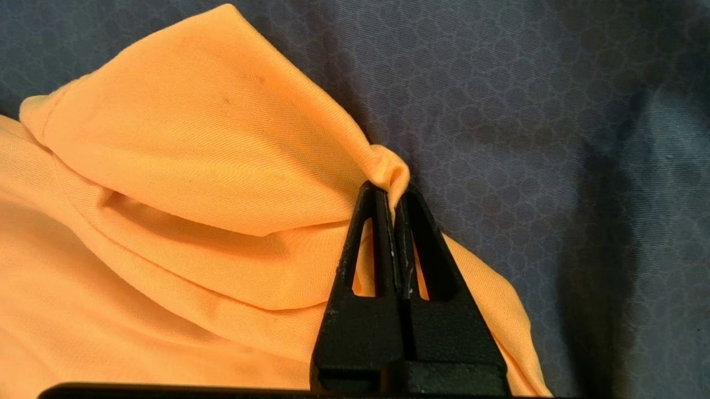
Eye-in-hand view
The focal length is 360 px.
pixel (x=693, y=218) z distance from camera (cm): 11
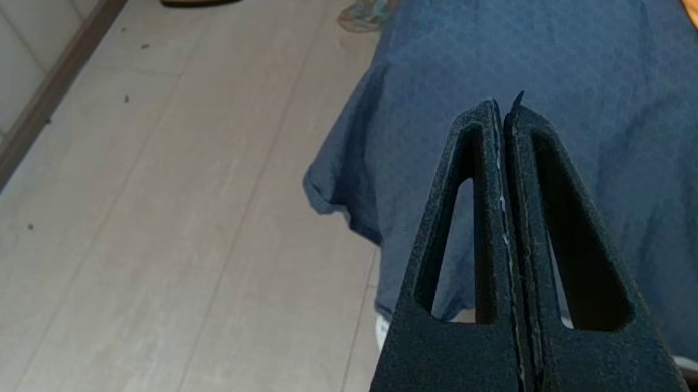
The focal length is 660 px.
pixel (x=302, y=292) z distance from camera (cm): 98
